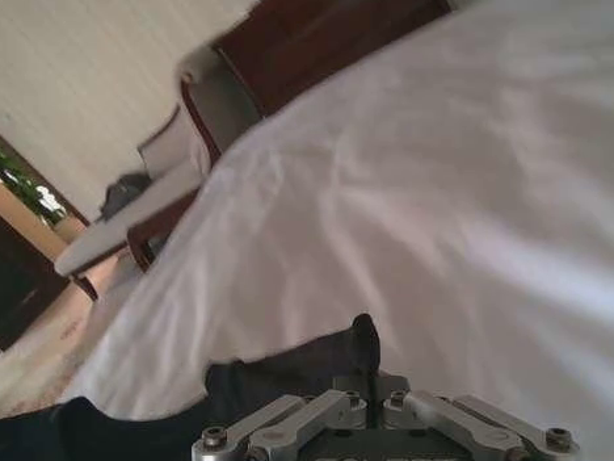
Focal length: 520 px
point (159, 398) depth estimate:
0.56 m
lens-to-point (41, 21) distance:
3.53 m
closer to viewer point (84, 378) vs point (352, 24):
Point (84, 378)
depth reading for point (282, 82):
2.90 m
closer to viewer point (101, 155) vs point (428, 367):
Point (428, 367)
